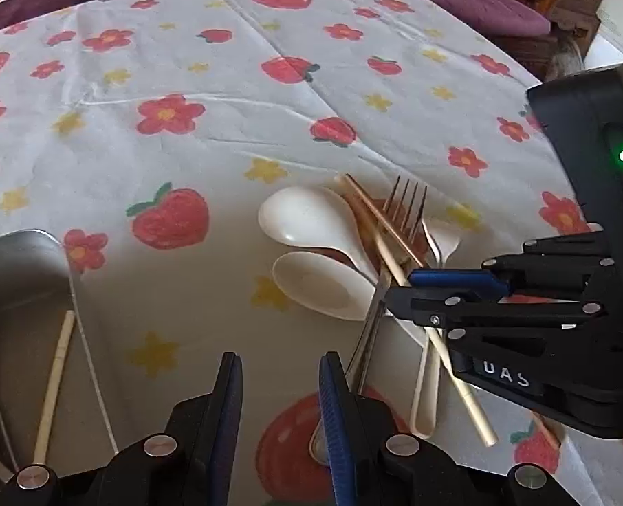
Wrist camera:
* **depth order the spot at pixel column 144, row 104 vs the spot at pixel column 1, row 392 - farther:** the spot at pixel column 144, row 104
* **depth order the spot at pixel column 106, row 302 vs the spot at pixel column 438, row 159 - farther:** the spot at pixel column 438, row 159
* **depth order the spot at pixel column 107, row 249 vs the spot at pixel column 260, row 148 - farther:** the spot at pixel column 260, row 148
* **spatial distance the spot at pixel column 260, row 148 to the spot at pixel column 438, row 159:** 139 mm
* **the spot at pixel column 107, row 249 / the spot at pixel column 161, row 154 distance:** 87 mm
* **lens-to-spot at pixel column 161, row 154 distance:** 282 mm
